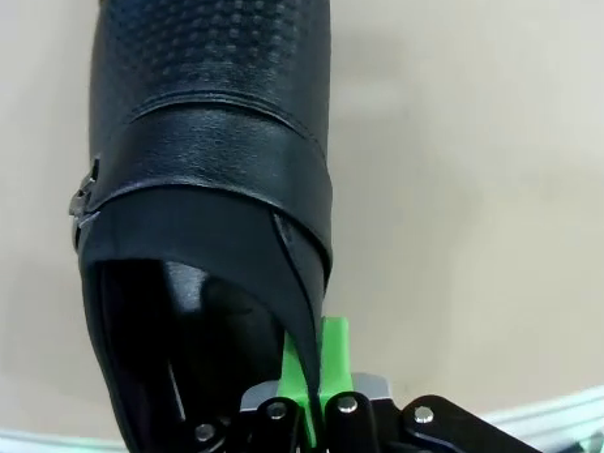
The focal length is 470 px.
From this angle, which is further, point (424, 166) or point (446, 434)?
point (424, 166)

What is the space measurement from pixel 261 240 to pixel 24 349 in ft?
0.610

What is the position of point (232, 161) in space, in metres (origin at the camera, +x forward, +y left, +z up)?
(0.112, 0.017, 0.016)

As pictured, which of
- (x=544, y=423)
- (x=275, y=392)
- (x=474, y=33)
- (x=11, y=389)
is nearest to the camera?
(x=275, y=392)

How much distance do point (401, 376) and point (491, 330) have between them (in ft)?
0.176

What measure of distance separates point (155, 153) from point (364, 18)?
11.8cm

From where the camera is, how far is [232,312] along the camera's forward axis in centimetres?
13.7

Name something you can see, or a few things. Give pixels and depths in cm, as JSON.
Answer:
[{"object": "dotted toe panel", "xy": [218, 89], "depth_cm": 11.8}]

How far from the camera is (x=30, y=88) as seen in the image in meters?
0.182

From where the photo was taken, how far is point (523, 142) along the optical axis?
20.6 cm

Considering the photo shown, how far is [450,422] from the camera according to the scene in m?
0.098

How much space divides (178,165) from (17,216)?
13.8 centimetres

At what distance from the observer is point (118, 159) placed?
0.114 metres

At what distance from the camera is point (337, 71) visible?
0.626 ft

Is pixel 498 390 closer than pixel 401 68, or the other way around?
pixel 401 68

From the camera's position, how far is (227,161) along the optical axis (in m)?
0.112

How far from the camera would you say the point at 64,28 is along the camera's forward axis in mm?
175

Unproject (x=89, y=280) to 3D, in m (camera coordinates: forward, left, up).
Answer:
(0.113, 0.054, -0.014)
